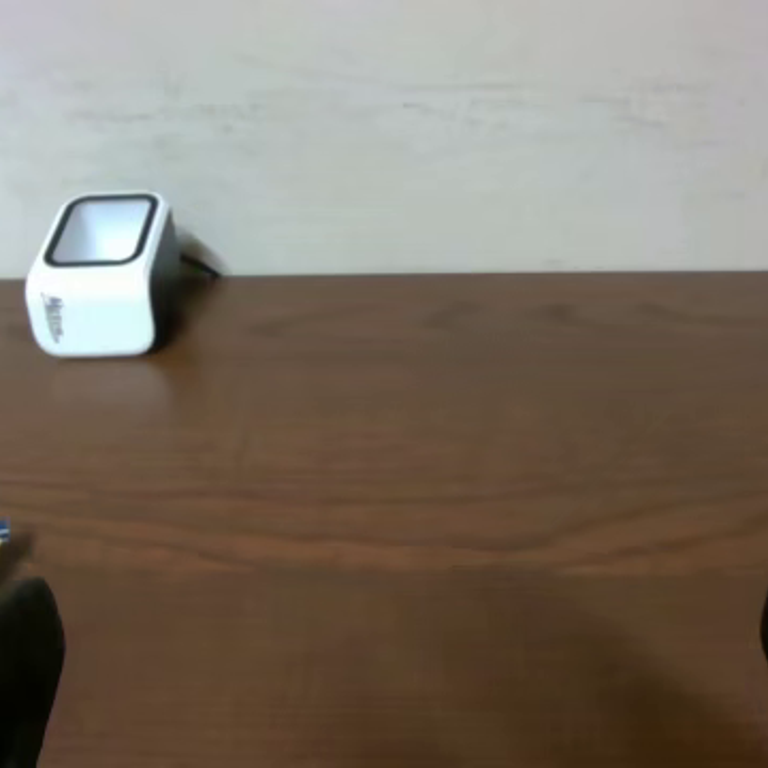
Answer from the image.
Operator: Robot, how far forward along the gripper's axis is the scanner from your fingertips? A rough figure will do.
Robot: ~15 in
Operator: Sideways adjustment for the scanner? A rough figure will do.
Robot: 8 in left
